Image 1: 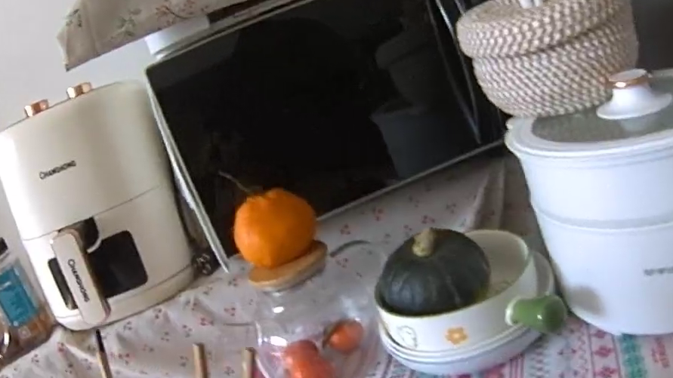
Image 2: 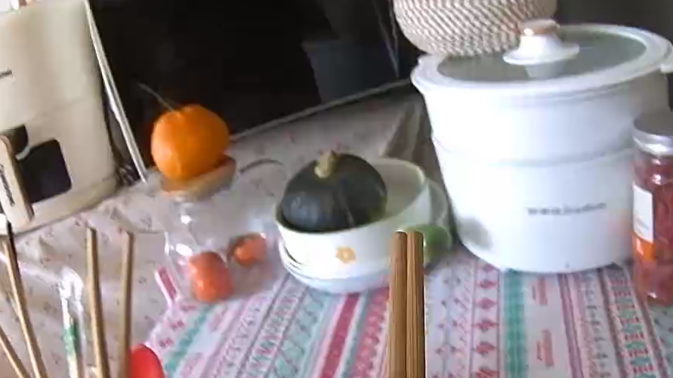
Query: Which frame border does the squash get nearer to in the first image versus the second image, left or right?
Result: right
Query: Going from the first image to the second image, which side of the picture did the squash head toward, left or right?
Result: left
